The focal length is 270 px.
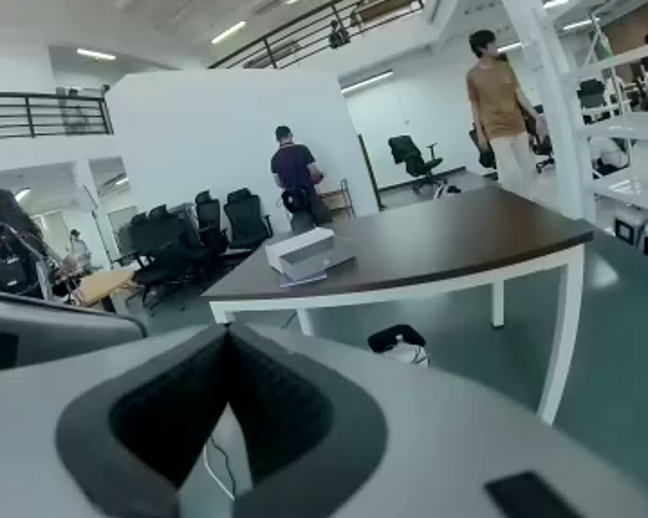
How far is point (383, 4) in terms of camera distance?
3.723 m

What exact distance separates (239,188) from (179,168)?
1137 millimetres

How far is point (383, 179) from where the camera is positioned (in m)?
5.927

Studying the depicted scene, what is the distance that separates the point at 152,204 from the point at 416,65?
19.472 ft

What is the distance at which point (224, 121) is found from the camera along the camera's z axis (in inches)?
130.93

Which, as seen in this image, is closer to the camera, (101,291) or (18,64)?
(101,291)

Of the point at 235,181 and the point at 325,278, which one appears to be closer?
the point at 325,278

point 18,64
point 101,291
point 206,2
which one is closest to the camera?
point 101,291

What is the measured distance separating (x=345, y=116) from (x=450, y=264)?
2942mm

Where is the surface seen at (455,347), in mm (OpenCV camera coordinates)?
(732, 493, 1555)

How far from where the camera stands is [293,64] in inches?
168.16

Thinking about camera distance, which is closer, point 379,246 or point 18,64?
point 379,246

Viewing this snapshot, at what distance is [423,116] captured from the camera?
17.332 ft

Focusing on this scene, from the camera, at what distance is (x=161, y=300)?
3.074m

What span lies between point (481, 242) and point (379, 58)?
4.590 metres

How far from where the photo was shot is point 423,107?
17.069 ft

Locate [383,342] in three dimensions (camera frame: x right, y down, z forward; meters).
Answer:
(0.301, 0.410, 1.426)

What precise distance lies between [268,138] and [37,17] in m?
5.375

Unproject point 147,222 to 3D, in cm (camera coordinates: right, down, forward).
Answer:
(-230.1, -40.1, 304.9)

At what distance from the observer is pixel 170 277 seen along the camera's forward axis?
112.95 inches

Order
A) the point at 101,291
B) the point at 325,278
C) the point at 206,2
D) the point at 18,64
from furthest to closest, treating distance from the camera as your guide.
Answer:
1. the point at 206,2
2. the point at 18,64
3. the point at 101,291
4. the point at 325,278

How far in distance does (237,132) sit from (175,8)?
17.246 feet

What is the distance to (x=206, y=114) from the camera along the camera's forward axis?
3.320 meters
